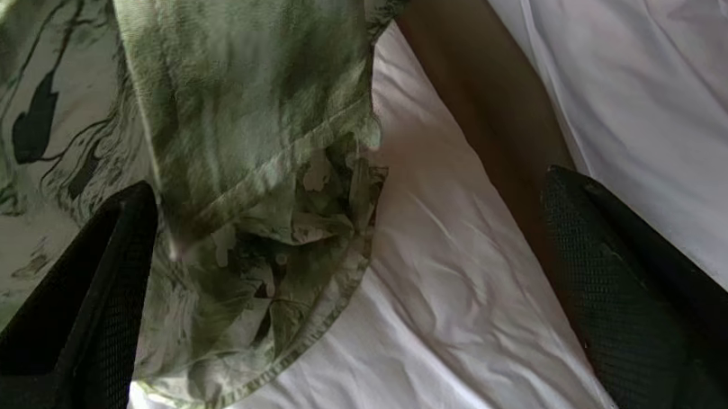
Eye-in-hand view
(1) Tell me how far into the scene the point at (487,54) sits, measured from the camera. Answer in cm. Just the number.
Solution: 144.3
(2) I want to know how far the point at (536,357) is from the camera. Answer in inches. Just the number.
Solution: 25.3
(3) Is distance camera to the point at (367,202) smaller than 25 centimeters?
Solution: no
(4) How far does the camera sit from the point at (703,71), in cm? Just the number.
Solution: 105.8
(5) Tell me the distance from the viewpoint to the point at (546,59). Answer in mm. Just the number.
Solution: 1248
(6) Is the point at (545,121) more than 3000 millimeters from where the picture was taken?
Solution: no
